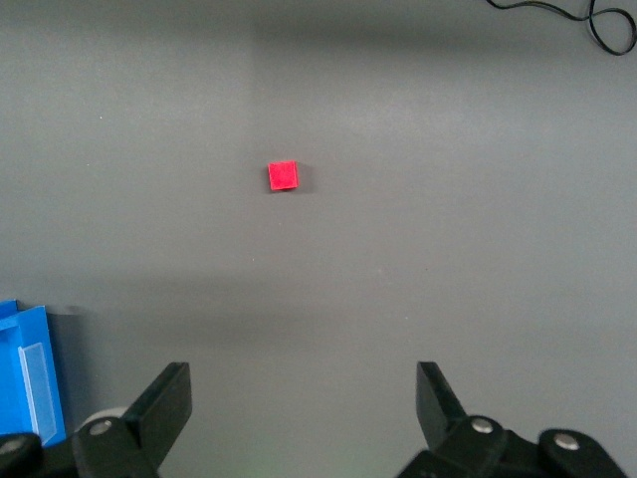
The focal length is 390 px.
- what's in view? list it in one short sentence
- A small cube, a plastic bin-like object, a cable and two gripper fingers on a plain surface.
- Give me the depth of the point at x=336, y=416.
- About 24.5 in.
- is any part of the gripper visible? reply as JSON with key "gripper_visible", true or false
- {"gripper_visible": true}
- what depth is the point at x=525, y=262 at
- About 22.8 in.
- I want to know how far the point at x=372, y=222 is from the red cube at x=284, y=176.
- About 5.7 in.
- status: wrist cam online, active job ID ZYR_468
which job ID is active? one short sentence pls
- The active job ID is ZYR_468.
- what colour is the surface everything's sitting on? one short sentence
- The surface is grey.
- Tell me how far into the scene the red cube at x=284, y=176 sits, measured from the camera.
- About 21.4 in.
